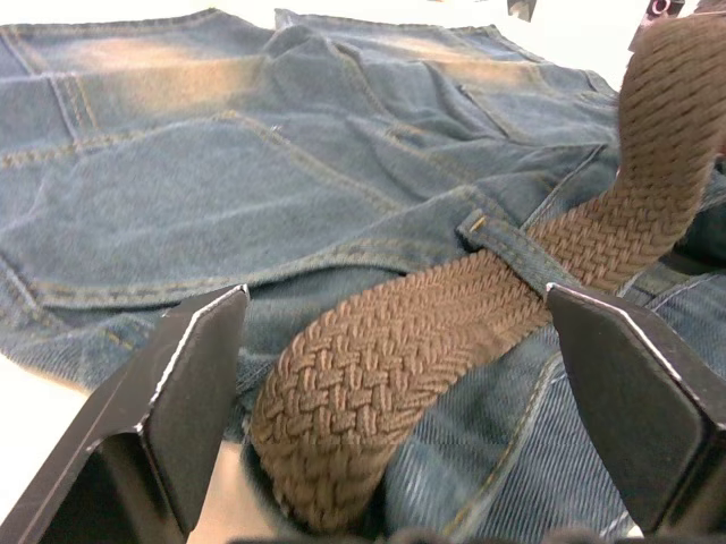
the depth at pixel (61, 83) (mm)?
Roughly 258 mm
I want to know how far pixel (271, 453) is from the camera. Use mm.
Roughly 92 mm
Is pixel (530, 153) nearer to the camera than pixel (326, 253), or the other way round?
Pixel (326, 253)
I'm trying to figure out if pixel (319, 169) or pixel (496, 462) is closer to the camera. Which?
Pixel (496, 462)
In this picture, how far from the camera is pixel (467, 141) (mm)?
Roughly 269 mm
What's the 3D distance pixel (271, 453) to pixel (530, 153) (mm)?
Roughly 216 mm
